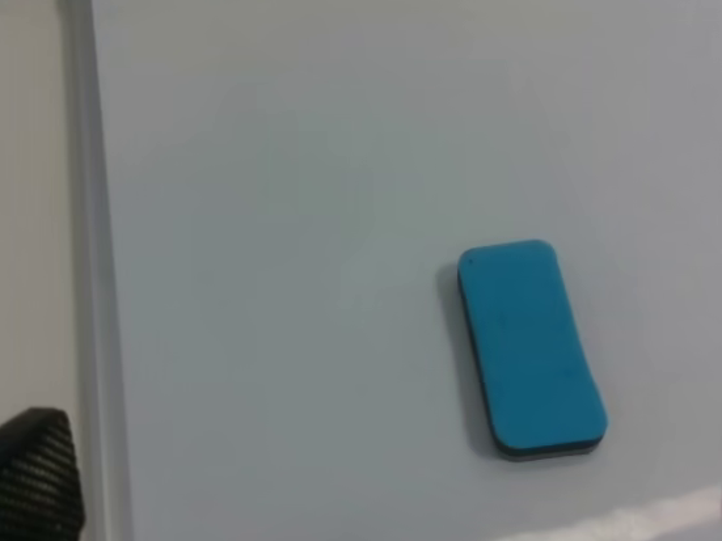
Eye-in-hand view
[request] Could you estimate how far the eraser near x=532, y=347 is from the camera? Use a full sentence.
[reply] From where the picture was taken, the eraser near x=532, y=347 is about 39.0 cm away.
[request] what's the real distance the spot at x=645, y=214 to the eraser near x=532, y=347
Use a full sentence.
[reply] A string stretched from the spot at x=645, y=214 to the eraser near x=532, y=347 would measure 11.2 cm.
[request] Camera distance of the spot at x=712, y=498? Use a full sentence.
[reply] The camera is separated from the spot at x=712, y=498 by 38.0 cm.
[request] Quick one: the spot at x=160, y=430 or the spot at x=98, y=100, which is farther out from the camera? Use a full sentence.
[reply] When the spot at x=98, y=100 and the spot at x=160, y=430 are compared by camera distance, the farther is the spot at x=98, y=100.
[request] What is the distance between the camera and the spot at x=547, y=459? Use a full sentence.
[reply] In this image, the depth of the spot at x=547, y=459 is roughly 38.8 cm.
